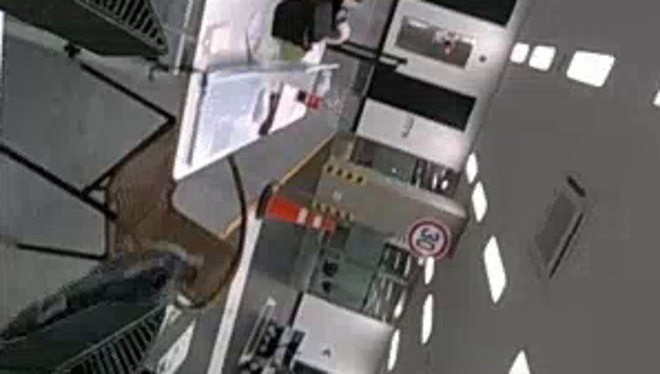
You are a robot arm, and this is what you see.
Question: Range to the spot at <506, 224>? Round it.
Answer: 558 cm

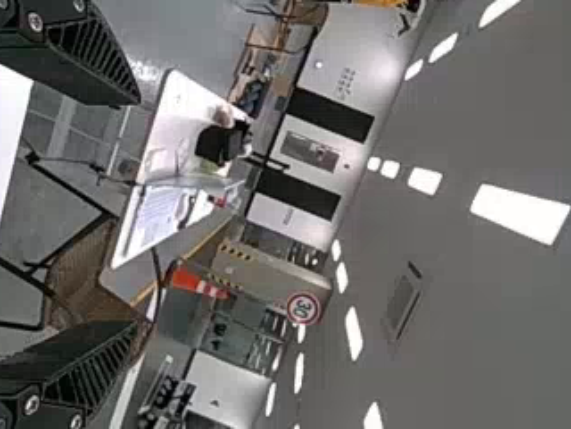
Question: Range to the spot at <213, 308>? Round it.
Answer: 989 cm

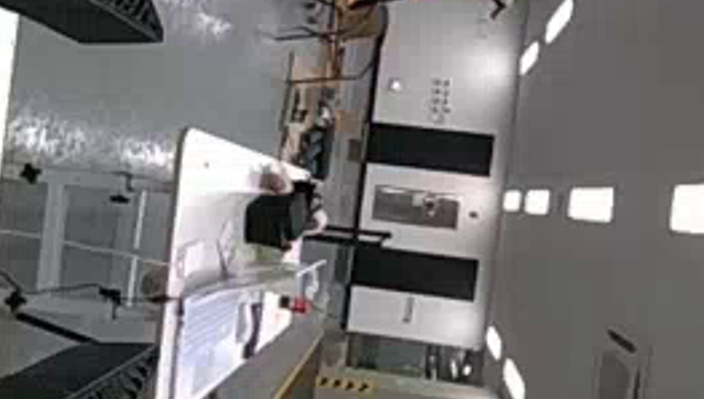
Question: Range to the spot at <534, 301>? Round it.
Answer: 667 cm

